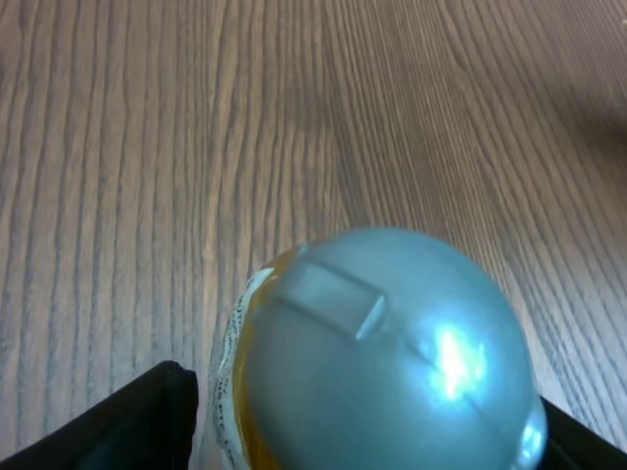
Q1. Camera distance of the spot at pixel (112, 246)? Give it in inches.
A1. 8 inches

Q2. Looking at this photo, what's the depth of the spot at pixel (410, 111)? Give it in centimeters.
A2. 27 centimeters

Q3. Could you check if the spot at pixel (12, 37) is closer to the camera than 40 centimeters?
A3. yes

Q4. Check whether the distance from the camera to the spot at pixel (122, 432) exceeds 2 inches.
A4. yes

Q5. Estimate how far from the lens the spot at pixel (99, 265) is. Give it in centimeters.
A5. 21 centimeters

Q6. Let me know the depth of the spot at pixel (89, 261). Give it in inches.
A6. 8 inches

